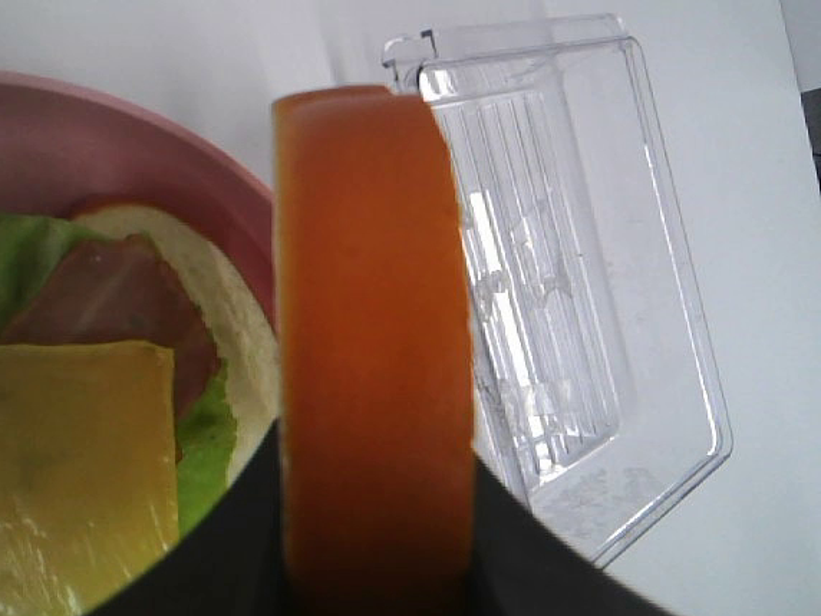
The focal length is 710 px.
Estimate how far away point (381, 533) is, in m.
0.072
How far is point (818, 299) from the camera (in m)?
0.509
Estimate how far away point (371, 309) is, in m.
0.071
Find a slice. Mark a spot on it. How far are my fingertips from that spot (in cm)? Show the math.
Where the fingertips would meet: pixel (358, 464), depth ≈ 12.1 cm
Slice: pixel (372, 287), depth ≈ 7.1 cm
Ahead = object depth − fingertip depth = 7.1 − 12.1 = -5.0 cm
Right of the fingertips ≈ 0.1 cm
Down from the fingertips ≈ -3.1 cm
Total distance = √(ahead² + right² + down²) = √((-5.0)² + 0.1² + (-3.1)²) = 5.9 cm
